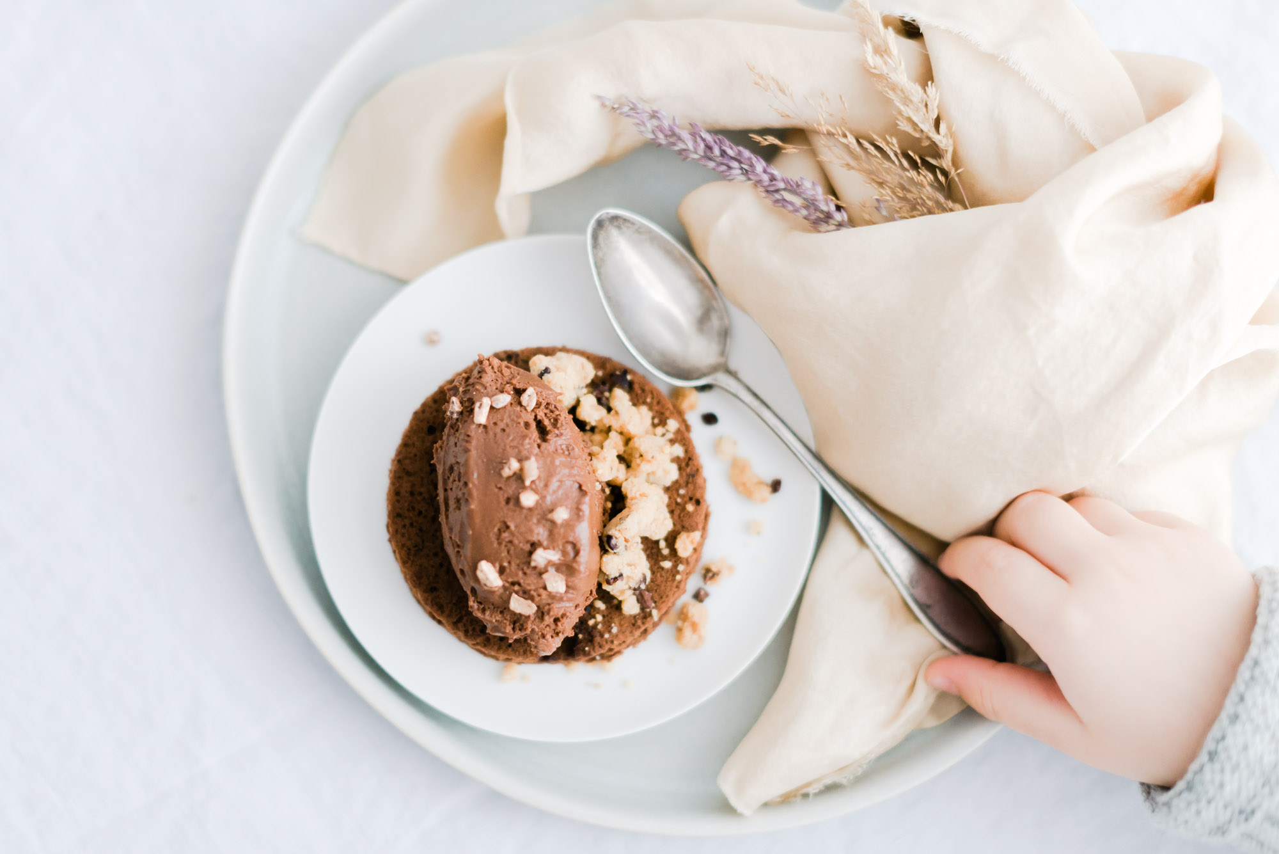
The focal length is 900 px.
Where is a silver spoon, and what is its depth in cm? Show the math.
Position in the image: (698, 355)
Opposite edges: (591, 221), (997, 659)
Span in the image = √((997 - 591)² + (659 - 221)²) = 597 px
Actual span ≈ 15.7 cm
Distance = focal length × actual span / span in the image = 900 × 15.7 / 597 = 23.7 cm
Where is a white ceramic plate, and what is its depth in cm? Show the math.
Position in the image: (522, 320)
Opposite edges: (349, 350), (752, 657)
Span in the image = √((752 - 349)² + (657 - 350)²) = 507 px
Actual span ≈ 13.3 cm
Distance = focal length × actual span / span in the image = 900 × 13.3 / 507 = 23.6 cm
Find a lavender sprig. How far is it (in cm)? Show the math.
Position in the image: (734, 162)
Opposite edges: (598, 96), (849, 224)
Span in the image = √((849 - 598)² + (224 - 96)²) = 282 px
Actual span ≈ 7.0 cm
Distance = focal length × actual span / span in the image = 900 × 7.0 / 282 = 22.3 cm
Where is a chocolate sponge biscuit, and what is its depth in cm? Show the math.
Position in the image: (440, 572)
Opposite edges: (386, 526), (703, 533)
Span in the image = √((703 - 386)² + (533 - 526)²) = 317 px
Actual span ≈ 8.1 cm
Distance = focal length × actual span / span in the image = 900 × 8.1 / 317 = 23.0 cm
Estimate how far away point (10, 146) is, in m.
0.256
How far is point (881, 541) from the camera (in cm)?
23.4
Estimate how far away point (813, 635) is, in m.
0.237
